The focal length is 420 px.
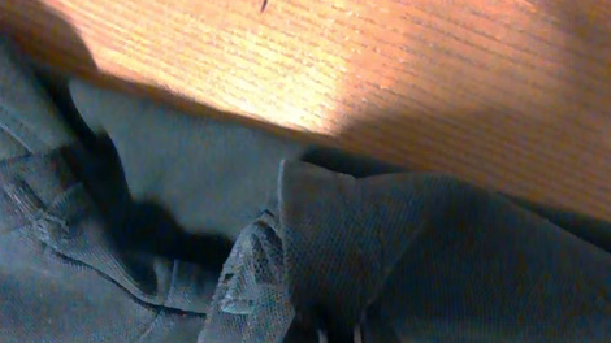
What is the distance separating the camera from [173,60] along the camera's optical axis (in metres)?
0.174

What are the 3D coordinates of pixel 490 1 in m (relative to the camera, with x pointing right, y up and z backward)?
(0.068, 0.063, -0.150)

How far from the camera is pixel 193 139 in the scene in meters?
0.160

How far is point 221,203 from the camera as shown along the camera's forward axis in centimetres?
15.8

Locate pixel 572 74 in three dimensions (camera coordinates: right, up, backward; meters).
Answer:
(0.097, 0.035, -0.146)

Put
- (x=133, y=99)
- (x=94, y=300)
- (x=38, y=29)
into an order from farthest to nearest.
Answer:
(x=38, y=29), (x=133, y=99), (x=94, y=300)

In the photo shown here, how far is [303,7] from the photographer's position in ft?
0.536

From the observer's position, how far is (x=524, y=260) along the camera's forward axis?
0.124m

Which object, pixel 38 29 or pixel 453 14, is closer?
pixel 453 14

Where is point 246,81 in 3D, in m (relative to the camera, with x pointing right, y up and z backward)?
(-0.023, 0.036, -0.169)

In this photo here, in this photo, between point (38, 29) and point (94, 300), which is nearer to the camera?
point (94, 300)

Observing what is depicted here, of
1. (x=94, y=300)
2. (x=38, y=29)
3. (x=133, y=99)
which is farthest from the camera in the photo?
(x=38, y=29)

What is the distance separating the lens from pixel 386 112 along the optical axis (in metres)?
0.159

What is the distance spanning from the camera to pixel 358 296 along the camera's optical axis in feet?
0.289

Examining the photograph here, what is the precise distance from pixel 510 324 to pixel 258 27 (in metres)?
0.137

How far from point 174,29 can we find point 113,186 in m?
0.067

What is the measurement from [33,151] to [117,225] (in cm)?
3.7

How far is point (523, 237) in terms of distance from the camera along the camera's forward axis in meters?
0.127

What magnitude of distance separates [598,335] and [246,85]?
14.8cm

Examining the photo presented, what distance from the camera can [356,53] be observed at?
16.0 cm

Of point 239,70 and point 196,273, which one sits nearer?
point 196,273

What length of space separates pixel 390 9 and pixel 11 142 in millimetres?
141

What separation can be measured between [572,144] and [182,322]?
151 millimetres
